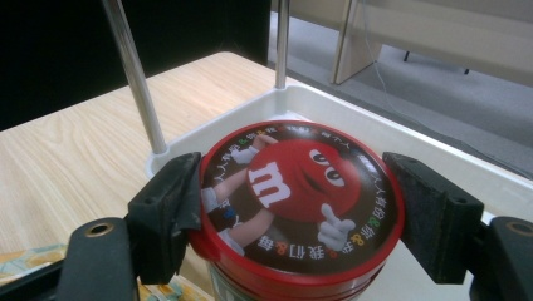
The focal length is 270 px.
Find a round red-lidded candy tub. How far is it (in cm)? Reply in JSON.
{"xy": [297, 237], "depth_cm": 7.0}
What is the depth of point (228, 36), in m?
1.301
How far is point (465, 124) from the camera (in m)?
1.603
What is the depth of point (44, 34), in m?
0.668
